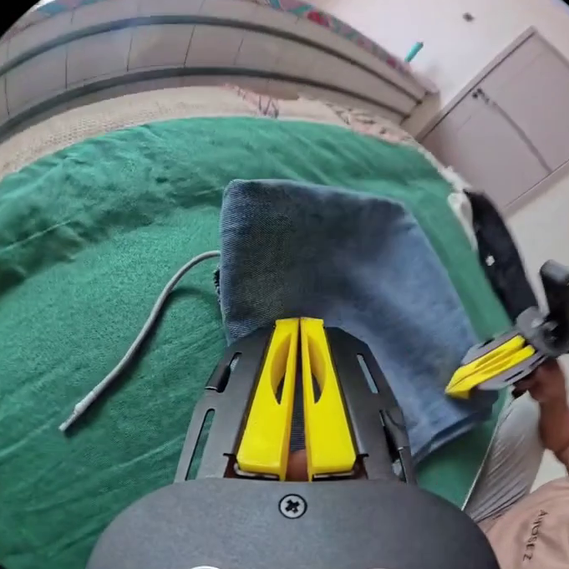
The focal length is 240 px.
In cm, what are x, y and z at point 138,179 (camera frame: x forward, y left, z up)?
(32.5, 23.4, 17.7)

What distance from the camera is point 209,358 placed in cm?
24.7

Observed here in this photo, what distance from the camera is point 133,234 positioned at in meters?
0.299

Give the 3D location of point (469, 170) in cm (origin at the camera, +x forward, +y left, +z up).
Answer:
(235.0, -235.0, 161.8)

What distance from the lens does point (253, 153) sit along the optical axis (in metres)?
0.446

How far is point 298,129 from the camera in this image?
22.58 inches

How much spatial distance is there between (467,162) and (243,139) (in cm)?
334.4

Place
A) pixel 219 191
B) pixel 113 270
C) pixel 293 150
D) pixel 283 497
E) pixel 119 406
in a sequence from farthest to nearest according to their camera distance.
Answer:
1. pixel 293 150
2. pixel 219 191
3. pixel 113 270
4. pixel 119 406
5. pixel 283 497

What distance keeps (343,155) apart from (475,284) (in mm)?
592

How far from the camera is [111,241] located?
282mm

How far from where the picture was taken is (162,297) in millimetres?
258

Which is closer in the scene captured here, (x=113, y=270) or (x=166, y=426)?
(x=166, y=426)

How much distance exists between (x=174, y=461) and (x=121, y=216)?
0.328 m

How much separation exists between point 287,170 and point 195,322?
36.7 centimetres

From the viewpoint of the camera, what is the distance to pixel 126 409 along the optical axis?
0.187 m

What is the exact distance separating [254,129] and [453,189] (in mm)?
1059

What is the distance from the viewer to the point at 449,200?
0.877 m

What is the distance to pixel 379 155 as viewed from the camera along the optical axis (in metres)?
0.727

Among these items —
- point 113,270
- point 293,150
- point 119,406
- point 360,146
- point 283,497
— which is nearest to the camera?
point 283,497

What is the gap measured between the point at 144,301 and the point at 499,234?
54.58 inches

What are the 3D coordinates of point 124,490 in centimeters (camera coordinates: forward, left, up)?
(14.1, 16.9, -19.4)

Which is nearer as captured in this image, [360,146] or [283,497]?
[283,497]

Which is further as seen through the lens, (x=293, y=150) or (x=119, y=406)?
(x=293, y=150)
